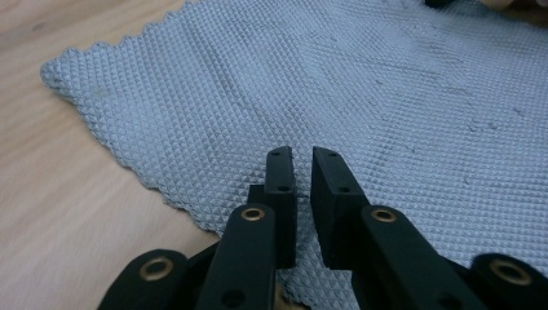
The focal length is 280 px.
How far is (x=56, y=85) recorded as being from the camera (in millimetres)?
110

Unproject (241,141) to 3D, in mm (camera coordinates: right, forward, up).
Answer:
(-12, 104, 5)

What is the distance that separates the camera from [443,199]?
0.335ft

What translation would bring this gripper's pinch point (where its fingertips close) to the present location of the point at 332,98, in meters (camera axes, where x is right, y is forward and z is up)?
(0.016, 0.013, 0.032)

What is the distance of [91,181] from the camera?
10.4 cm

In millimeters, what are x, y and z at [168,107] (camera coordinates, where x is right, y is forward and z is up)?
(-41, 109, 18)

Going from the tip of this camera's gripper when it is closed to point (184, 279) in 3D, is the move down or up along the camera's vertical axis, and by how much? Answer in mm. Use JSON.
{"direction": "down", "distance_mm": 17}

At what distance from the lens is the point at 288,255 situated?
0.072 metres

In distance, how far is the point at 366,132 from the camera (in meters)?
0.116

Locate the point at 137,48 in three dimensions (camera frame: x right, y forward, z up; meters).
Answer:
(-0.061, 0.125, 0.048)

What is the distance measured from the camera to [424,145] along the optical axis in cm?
11.6

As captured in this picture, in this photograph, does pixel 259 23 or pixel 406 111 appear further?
pixel 259 23

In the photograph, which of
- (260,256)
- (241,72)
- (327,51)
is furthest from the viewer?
(327,51)

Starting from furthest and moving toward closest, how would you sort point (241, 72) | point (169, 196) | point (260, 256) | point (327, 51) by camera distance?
point (327, 51), point (241, 72), point (169, 196), point (260, 256)

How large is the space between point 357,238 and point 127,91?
0.100m

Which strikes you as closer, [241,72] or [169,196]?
[169,196]

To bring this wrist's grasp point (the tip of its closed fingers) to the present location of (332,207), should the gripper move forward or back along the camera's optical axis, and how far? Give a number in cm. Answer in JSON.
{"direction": "back", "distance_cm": 4.1}

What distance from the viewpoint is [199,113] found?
109 mm

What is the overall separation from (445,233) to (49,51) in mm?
183

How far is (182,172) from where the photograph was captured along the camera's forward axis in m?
0.097

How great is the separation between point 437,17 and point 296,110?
0.132 m

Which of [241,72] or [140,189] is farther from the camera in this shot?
[241,72]

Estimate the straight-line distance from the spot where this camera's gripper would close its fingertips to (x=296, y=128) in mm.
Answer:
17

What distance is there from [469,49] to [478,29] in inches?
0.81

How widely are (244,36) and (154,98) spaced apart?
58 millimetres

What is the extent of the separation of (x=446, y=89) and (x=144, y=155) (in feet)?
0.474

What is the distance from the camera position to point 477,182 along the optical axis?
107 mm
